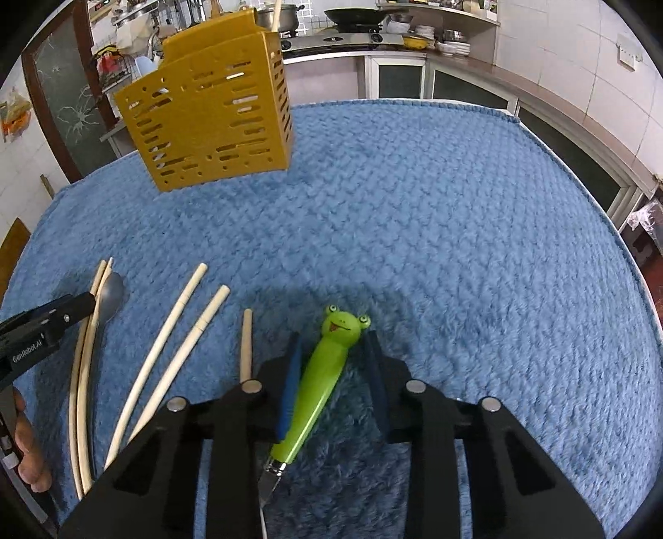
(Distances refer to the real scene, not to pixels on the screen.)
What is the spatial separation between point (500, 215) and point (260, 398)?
207 mm

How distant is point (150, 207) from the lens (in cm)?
21.2

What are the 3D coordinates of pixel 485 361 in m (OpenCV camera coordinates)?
(0.082, 0.047, 0.112)

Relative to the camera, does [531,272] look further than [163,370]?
Yes

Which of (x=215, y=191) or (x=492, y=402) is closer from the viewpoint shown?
(x=492, y=402)

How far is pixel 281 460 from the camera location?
0.09 meters

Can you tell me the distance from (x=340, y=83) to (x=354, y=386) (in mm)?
1232

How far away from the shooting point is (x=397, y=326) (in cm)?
12.9

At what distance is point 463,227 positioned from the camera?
0.542 feet

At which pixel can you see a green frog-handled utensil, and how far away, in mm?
(327, 373), 110 mm

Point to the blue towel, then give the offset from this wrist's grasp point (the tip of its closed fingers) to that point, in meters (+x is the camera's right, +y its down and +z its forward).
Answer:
(456, 228), offset (0.088, -0.068, 0.036)

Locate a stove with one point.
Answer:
[343,37]

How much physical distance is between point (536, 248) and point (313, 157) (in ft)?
0.70

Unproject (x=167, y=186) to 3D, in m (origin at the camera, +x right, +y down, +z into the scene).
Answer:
(-0.177, -0.092, 0.222)

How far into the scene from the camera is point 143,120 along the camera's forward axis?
154 mm

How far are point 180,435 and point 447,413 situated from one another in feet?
0.25

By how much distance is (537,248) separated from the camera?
0.495 ft

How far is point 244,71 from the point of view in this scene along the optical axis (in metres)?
0.14

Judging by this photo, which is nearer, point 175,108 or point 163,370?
point 163,370

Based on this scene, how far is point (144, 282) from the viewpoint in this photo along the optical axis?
0.16 meters
